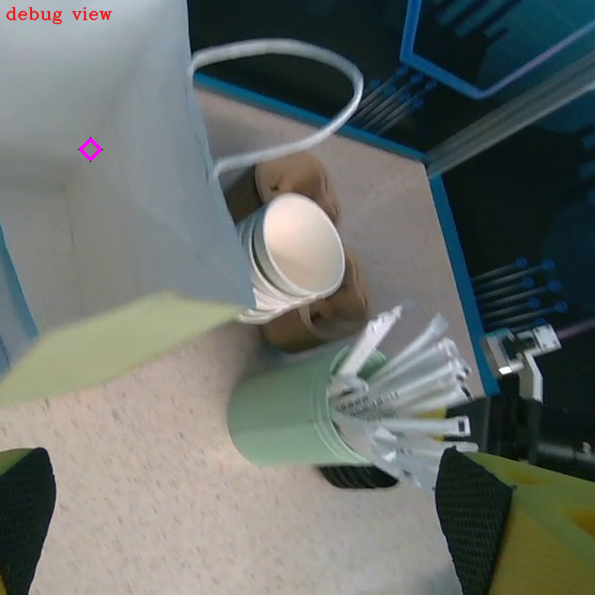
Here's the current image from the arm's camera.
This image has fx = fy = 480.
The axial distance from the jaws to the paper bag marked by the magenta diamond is 370 millimeters.
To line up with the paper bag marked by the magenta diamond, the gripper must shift left.
